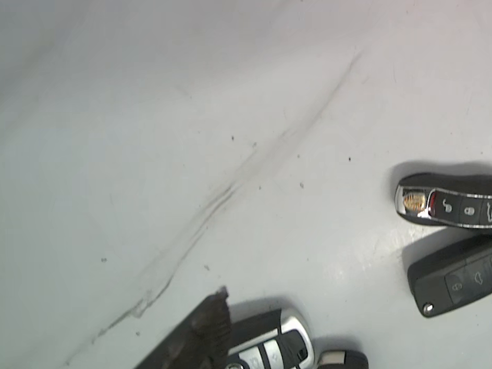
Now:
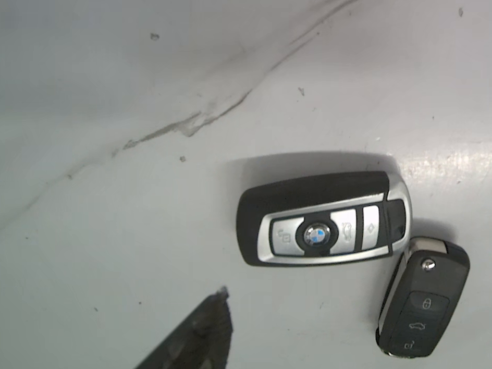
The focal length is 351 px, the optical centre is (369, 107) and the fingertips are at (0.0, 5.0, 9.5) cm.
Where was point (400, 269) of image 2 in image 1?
out of view
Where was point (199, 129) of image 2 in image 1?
[144, 311]
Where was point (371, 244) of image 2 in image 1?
out of view
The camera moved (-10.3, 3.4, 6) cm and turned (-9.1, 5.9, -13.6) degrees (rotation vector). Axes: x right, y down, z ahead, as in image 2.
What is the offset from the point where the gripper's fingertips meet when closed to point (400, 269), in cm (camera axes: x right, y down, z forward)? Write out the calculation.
In image 1: out of view, so can't triangulate
Depth ≈ 17.3 cm
Right of the camera ≈ 1.5 cm
Down from the camera ≈ 7.4 cm
From the fingertips = (right, down, depth) - fingertips = (1.5, 7.4, 17.3) - (0.0, 5.0, 9.5) = (1.5, 2.4, 7.8) cm
Between the fingers? no
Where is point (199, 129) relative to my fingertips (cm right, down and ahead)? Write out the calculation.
In image 1: (144, 311)
Lens distortion: small
Without the rotation = (144, 311) rotated by (9.1, -5.9, 13.6) degrees = (70, 194)
Parallax in x = 70 - 199 = -129 px
Pixels from centre = 70 - 369 = -299 px
Depth = (focal length × move right - pixels from centre × move ahead) / parallax = (351 × (-10.3) - (-299) × 6) / (-129) = (-3615.3 - (-1794)) / (-129) = -1821.3 / (-129) = 14.1 cm
Right of the camera = (x - centre x) × depth / focal length = (199 - 369) × 14.1 / 351 = -6.8 cm
Down from the camera = (y - centre y) × depth / focal length = (129 - 107) × 14.1 / 351 = 0.9 cm
From the fingertips = (right, down, depth) - fingertips = (-6.8, 0.9, 14.1) - (0.0, 5.0, 9.5) = (-6.8, -4.1, 4.6) cm
Between the fingers? no
